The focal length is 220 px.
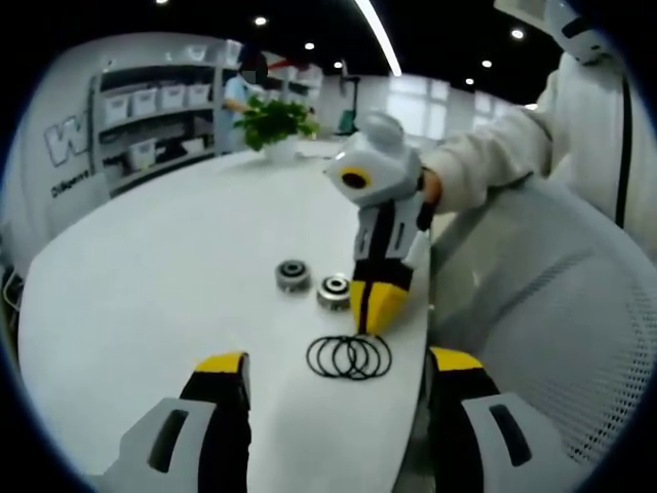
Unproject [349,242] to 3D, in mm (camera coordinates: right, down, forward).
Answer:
(25, -16, 341)

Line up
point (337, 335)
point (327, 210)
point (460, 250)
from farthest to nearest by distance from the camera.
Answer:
point (327, 210) → point (460, 250) → point (337, 335)

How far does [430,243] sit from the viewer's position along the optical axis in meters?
0.367

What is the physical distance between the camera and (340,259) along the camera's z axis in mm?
304

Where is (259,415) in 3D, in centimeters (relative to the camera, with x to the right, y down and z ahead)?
(-5.6, 12.3, 12.5)

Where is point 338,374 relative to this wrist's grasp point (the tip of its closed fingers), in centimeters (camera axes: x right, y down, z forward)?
(0.0, 4.3, 4.8)

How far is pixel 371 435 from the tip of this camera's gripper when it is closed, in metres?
0.080

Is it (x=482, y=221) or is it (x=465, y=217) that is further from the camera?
(x=465, y=217)

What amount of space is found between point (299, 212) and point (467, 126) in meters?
4.813

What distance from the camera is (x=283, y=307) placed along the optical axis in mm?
222

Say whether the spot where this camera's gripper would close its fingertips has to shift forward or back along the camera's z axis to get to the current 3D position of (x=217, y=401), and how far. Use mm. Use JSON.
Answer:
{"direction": "back", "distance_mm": 58}

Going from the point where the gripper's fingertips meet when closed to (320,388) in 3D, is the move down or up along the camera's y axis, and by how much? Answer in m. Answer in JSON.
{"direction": "down", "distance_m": 0.051}

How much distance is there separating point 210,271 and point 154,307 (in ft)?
0.311

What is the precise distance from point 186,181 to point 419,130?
14.730 feet

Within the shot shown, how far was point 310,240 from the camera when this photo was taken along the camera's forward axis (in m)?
0.338

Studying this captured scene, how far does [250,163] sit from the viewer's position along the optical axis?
88.0 centimetres

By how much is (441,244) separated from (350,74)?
16.538 ft

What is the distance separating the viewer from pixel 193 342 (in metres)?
0.168

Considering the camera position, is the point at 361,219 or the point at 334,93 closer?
the point at 361,219

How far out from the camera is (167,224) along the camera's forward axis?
37.0 cm

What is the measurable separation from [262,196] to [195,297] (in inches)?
13.53

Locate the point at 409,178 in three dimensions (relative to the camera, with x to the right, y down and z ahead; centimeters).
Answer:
(6.5, -6.4, 17.1)

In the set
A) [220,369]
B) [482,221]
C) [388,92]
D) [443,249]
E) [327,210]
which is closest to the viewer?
[220,369]

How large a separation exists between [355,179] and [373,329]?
131mm

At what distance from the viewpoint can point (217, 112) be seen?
1.759 metres

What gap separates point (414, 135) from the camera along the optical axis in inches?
151.91

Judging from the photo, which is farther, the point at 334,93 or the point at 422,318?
the point at 334,93
